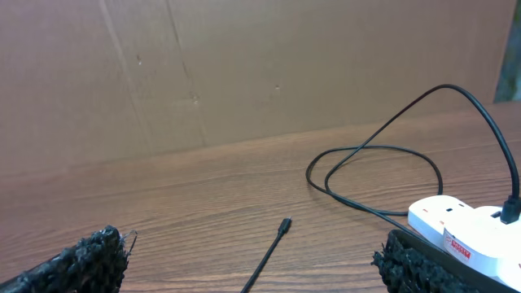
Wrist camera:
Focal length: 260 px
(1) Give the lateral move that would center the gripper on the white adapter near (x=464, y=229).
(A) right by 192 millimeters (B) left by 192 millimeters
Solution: A
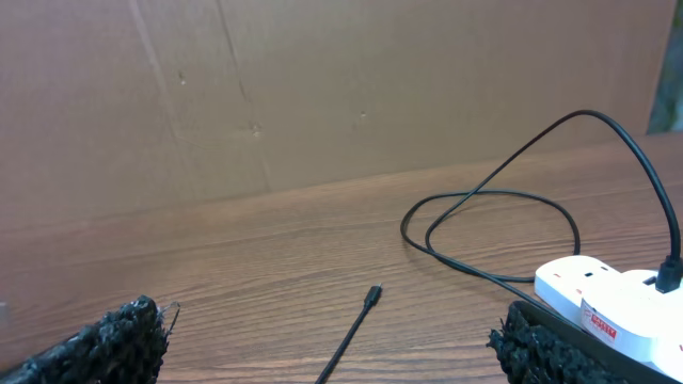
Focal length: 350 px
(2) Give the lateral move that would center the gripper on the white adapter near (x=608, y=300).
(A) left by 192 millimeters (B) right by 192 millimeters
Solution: B
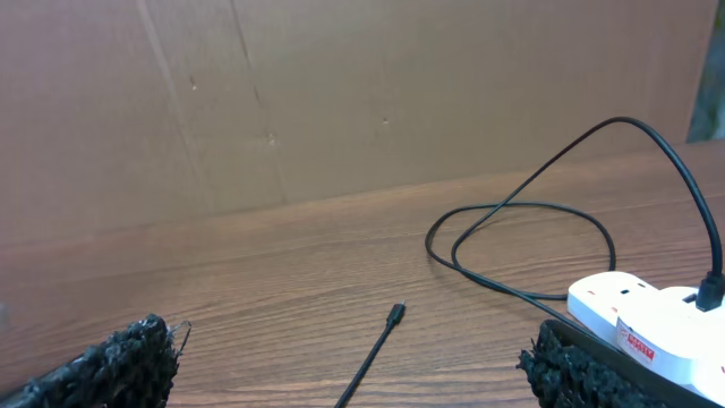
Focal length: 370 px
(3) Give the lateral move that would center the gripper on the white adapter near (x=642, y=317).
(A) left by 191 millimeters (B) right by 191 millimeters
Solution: B
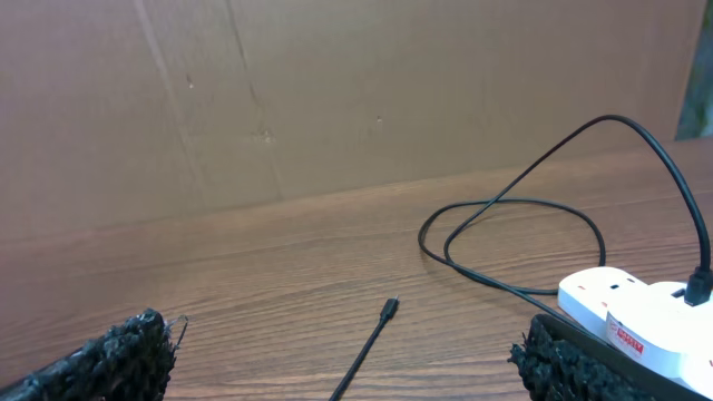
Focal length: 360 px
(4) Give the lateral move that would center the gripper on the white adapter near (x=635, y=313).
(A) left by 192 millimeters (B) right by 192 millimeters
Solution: B
